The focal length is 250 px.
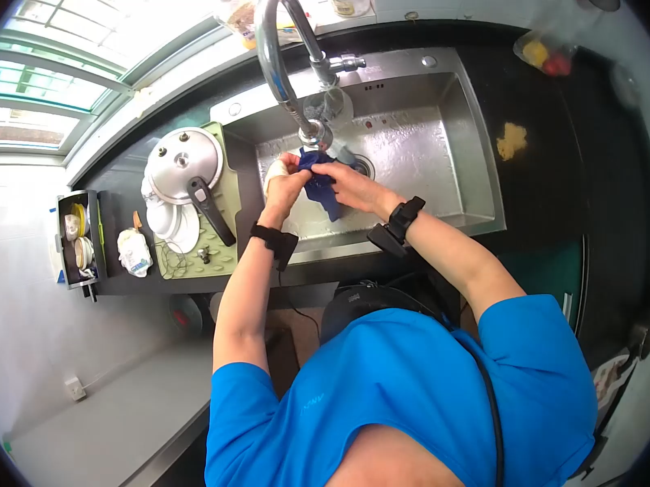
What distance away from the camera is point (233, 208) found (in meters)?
0.58

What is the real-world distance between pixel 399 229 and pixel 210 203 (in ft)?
1.36

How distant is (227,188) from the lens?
0.57 m

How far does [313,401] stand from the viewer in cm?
23.1

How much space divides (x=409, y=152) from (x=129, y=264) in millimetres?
943

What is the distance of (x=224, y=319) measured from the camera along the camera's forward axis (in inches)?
13.03

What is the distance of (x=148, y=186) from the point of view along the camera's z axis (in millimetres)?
515

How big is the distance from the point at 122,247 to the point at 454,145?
3.584 feet

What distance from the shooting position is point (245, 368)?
0.909ft

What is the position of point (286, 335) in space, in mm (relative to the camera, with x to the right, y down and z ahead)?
(-241, 575, 1469)

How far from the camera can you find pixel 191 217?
591 millimetres

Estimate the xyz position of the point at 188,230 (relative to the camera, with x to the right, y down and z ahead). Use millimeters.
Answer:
(-361, -33, 592)

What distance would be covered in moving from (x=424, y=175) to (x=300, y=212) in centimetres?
38.1

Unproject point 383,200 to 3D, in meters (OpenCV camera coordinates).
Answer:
(0.093, -0.070, 0.391)

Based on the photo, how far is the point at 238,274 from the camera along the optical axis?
0.36 metres

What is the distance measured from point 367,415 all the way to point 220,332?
0.773 feet

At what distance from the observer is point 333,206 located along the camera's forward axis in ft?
2.25
